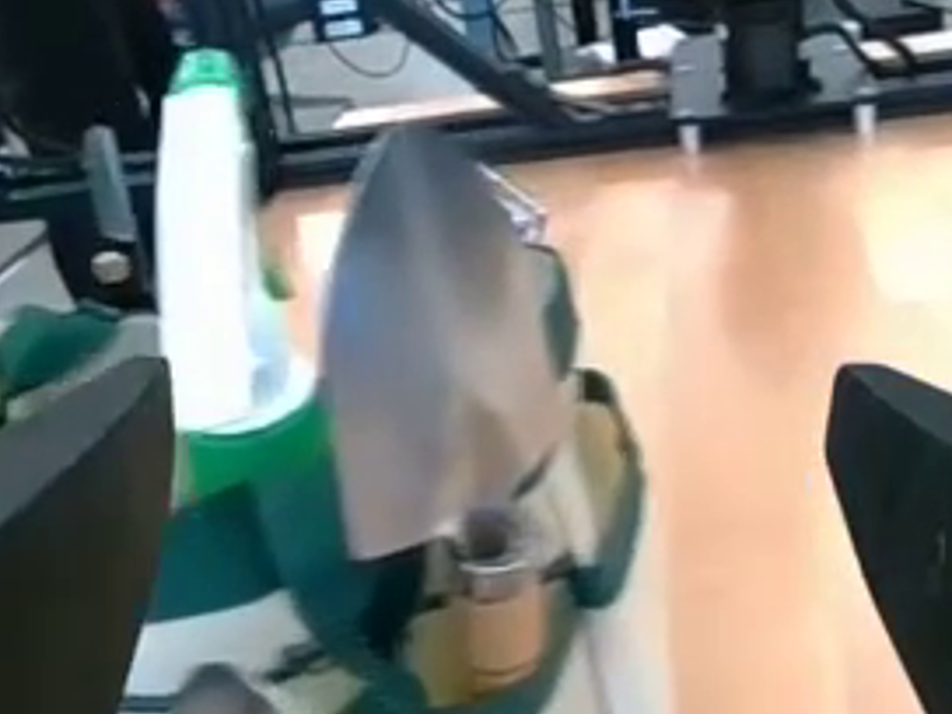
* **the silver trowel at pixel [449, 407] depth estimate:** 19 cm
